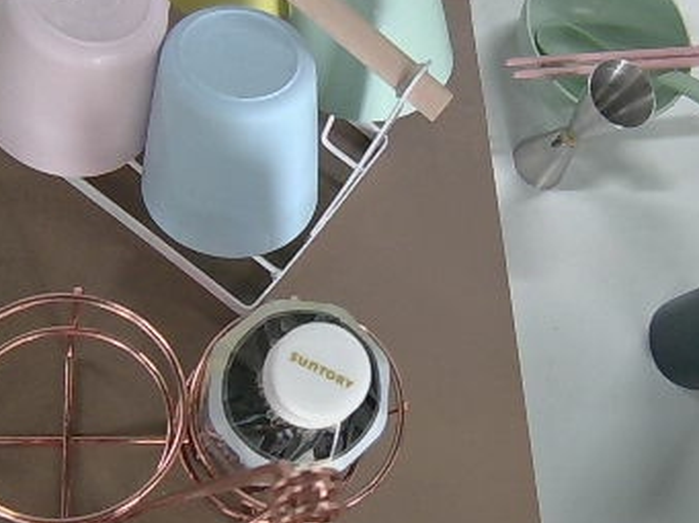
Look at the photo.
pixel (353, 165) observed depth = 0.523 meters
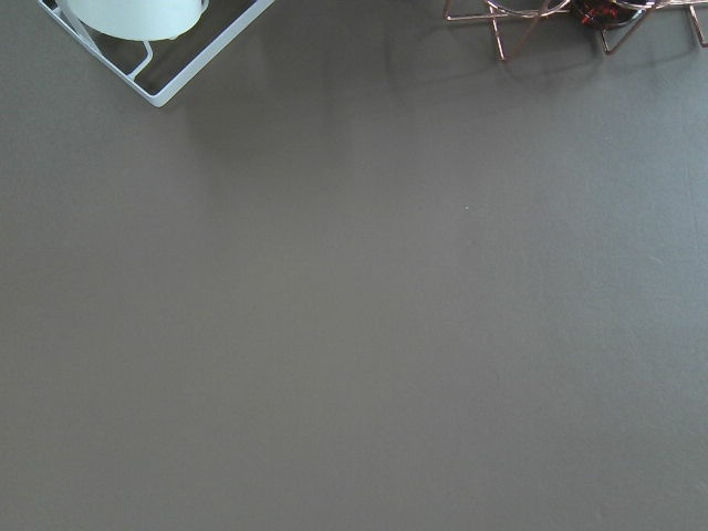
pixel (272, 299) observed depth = 0.364 meters
